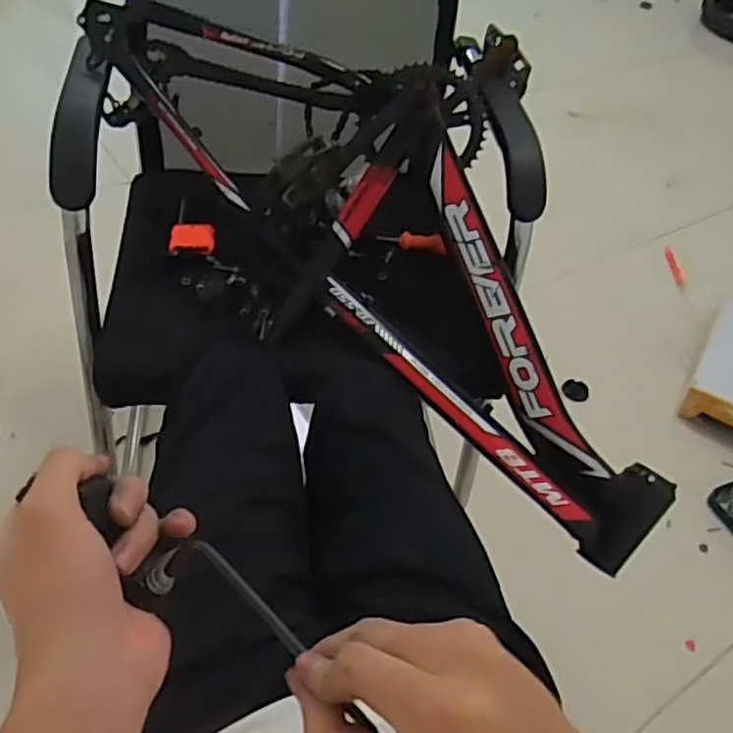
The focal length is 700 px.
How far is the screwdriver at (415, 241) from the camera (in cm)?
94.1
